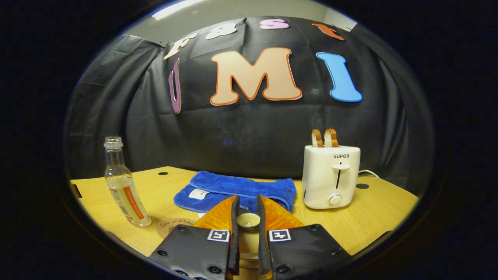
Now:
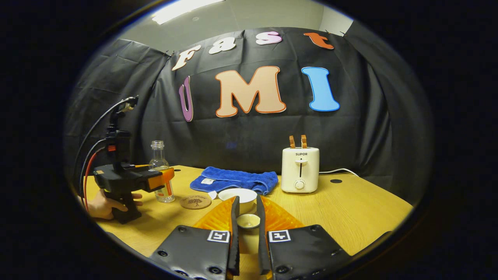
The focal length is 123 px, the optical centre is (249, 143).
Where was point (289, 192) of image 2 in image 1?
[318, 209]
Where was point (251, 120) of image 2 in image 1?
[257, 110]
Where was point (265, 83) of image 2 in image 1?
[275, 65]
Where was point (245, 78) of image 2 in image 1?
[249, 59]
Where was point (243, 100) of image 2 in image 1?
[247, 83]
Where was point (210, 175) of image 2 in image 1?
[202, 184]
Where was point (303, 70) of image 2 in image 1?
[318, 55]
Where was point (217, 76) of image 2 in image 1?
[213, 57]
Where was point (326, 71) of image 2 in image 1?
[343, 59]
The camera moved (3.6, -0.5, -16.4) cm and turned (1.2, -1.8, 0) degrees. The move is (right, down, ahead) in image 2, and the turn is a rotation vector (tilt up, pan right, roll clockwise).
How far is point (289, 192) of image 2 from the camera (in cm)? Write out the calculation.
Match in image 1: (318, 209)
Lens distortion: too large to triangulate
Depth ≈ 40.0 cm
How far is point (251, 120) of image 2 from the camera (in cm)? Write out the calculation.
Match in image 1: (257, 110)
Lens distortion: too large to triangulate
Depth ≈ 64.1 cm
